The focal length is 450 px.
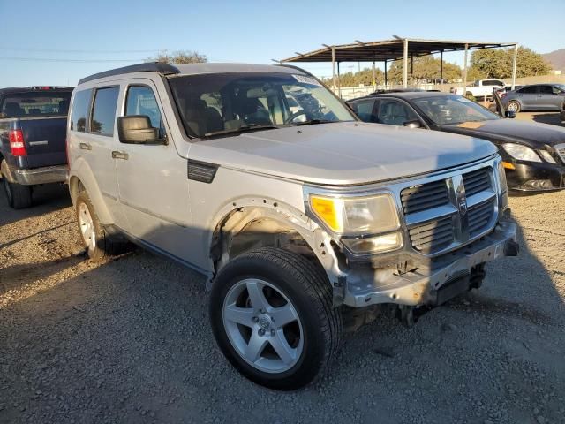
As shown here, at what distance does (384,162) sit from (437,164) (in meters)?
0.36

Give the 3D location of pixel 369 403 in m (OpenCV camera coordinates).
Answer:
(0.52, 1.14, 2.71)

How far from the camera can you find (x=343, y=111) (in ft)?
14.4

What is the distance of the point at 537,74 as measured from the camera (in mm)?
56281

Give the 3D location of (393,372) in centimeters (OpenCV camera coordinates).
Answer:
(73, 105, 298)

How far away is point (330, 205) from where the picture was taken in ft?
7.86

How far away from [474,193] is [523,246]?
2.53 meters

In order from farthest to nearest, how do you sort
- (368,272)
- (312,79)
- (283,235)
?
1. (312,79)
2. (283,235)
3. (368,272)

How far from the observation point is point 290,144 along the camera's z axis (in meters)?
3.01

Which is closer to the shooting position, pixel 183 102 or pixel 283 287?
pixel 283 287

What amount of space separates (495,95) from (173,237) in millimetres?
7514

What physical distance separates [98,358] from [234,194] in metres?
1.60

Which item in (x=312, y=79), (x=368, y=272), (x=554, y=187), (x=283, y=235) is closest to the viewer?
(x=368, y=272)

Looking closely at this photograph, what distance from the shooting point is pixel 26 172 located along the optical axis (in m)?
7.20

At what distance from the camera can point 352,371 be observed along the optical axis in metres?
3.01

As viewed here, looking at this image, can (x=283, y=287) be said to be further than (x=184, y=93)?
No

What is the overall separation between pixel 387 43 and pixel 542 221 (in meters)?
17.0

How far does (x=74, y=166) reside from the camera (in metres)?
5.12

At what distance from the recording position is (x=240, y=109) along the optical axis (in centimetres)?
369

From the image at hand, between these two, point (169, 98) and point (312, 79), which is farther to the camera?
point (312, 79)

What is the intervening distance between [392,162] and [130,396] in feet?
7.06

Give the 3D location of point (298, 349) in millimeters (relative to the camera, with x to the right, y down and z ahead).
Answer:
(95, 799, 2641)

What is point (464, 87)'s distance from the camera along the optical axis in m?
25.2
